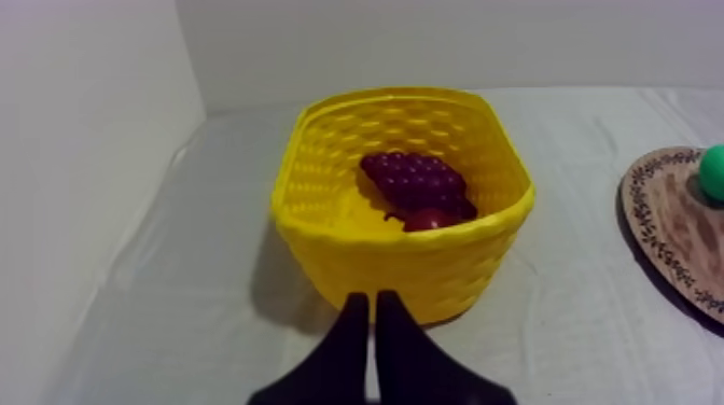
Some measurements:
The pale wall located at column 85, row 162 is how far from the camera?
A) 22.9 centimeters
B) 42.1 centimeters
B) 42.1 centimeters
The point at column 40, row 234 is how far from the camera?
A) 49.1 centimeters
B) 34.0 centimeters
B) 34.0 centimeters
The point at column 629, row 380 is how far from the camera?
A) 51.9 centimeters
B) 24.7 centimeters
B) 24.7 centimeters
The point at column 459, row 123 is how far from the camera?
A) 12.1 centimeters
B) 42.3 centimeters
C) 6.5 centimeters
D) 22.6 centimeters
B) 42.3 centimeters
The point at column 164, row 184 is how far from the camera?
A) 59.9 centimeters
B) 121.1 centimeters
C) 244.9 centimeters
A) 59.9 centimeters
